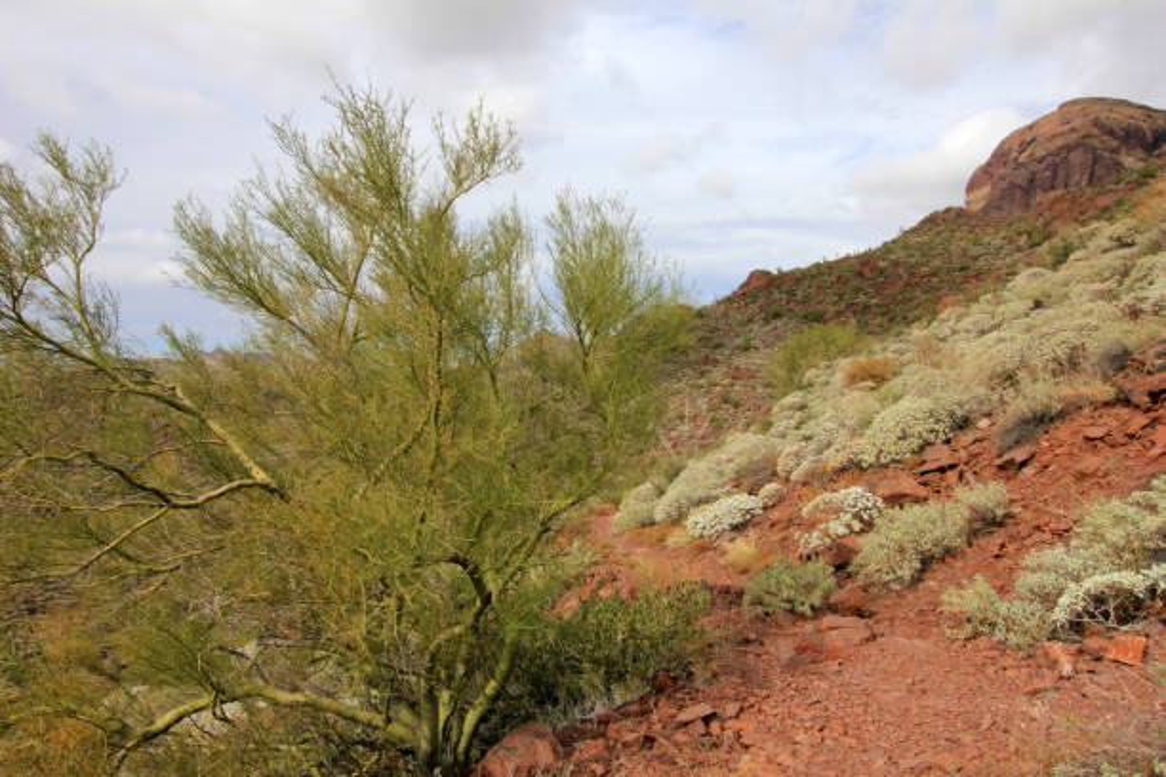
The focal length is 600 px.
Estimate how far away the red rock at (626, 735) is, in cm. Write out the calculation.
Endpoints: (608, 735), (644, 735)
Actual size ≈ 24.9 cm
Size in the image = 644 - 608 = 36 px
Distance = focal length * actual size / size in the image = 600 * 24.9 / 36 = 415.0 cm
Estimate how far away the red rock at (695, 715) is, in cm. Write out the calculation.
Endpoints: (674, 720), (715, 708)
Actual size ≈ 29.6 cm
Size in the image = sqrt((715 - 674)^2 + (720 - 708)^2) = 43 px
Distance = focal length * actual size / size in the image = 600 * 29.6 / 43 = 413.0 cm
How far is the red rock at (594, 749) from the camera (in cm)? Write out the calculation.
Endpoints: (572, 754), (611, 750)
Actual size ≈ 26.6 cm
Size in the image = sqrt((611 - 572)^2 + (754 - 750)^2) = 39 px
Distance = focal length * actual size / size in the image = 600 * 26.6 / 39 = 409.2 cm
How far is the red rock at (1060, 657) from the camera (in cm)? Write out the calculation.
Endpoints: (1045, 641), (1072, 678)
Actual size ≈ 28.0 cm
Size in the image = sqrt((1072 - 1045)^2 + (678 - 641)^2) = 46 px
Distance = focal length * actual size / size in the image = 600 * 28.0 / 46 = 365.2 cm
